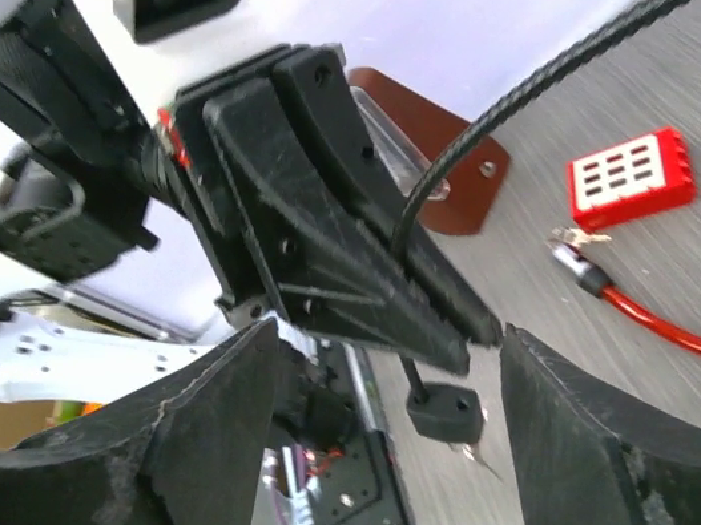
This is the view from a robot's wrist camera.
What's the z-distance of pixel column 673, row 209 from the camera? That's 47cm.
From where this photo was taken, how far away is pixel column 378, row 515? Around 54cm.
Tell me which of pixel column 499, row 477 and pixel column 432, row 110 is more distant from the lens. Farther: pixel column 432, row 110
